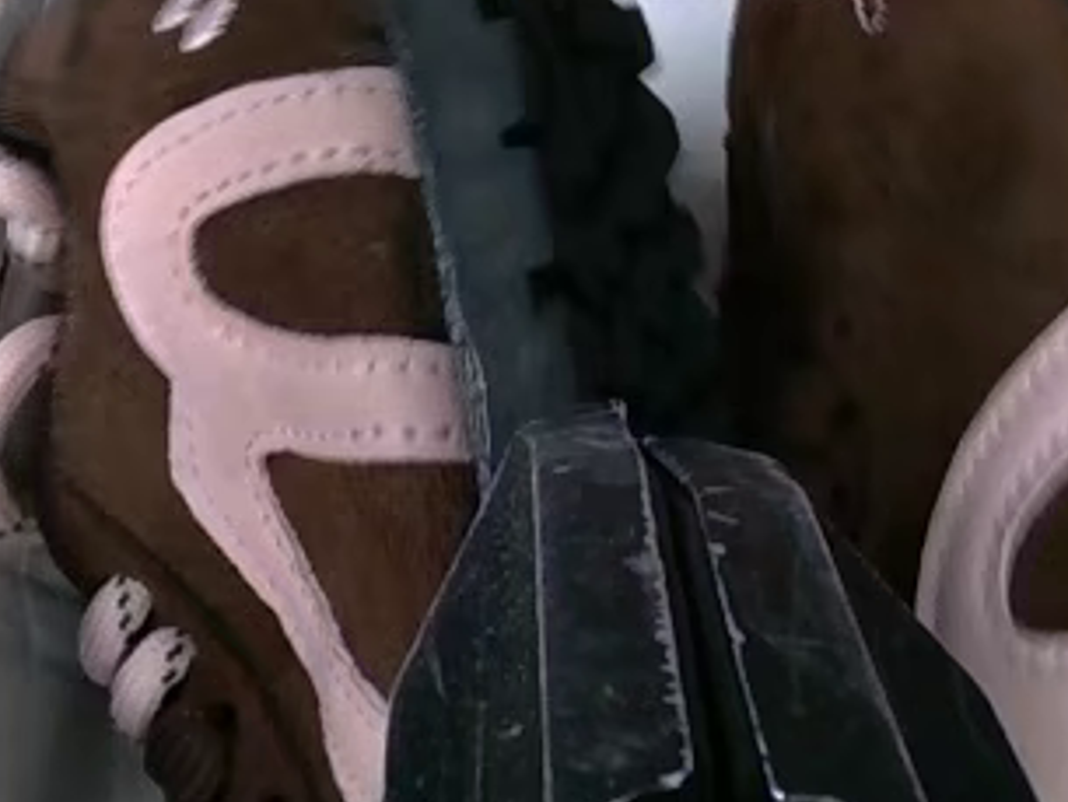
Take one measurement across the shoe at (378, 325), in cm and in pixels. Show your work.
Real size ≈ 7.5 cm
Endpoints: (48, 548), (675, 126)
Apparent size = √((675 − 48)² + (548 − 126)²) = 756 px
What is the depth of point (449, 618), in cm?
7.7
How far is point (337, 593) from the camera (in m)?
0.122
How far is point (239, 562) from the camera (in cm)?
12.6
